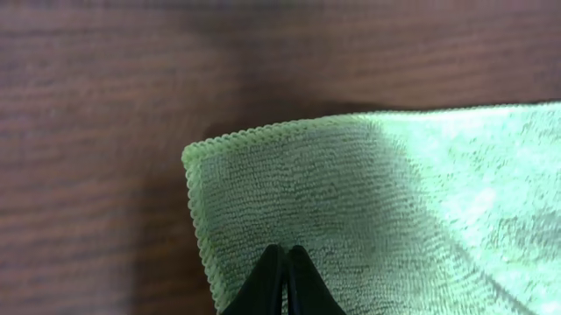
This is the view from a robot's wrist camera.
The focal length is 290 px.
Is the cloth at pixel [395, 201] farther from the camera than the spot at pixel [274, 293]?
yes
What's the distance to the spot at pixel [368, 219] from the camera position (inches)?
about 4.2 in
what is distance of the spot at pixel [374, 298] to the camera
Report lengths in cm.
about 10.2 cm
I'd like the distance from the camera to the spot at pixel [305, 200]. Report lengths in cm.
about 10.4 cm
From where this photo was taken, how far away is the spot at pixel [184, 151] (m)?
about 0.101 m
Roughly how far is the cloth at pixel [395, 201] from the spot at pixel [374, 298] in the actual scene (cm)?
about 3.6 cm
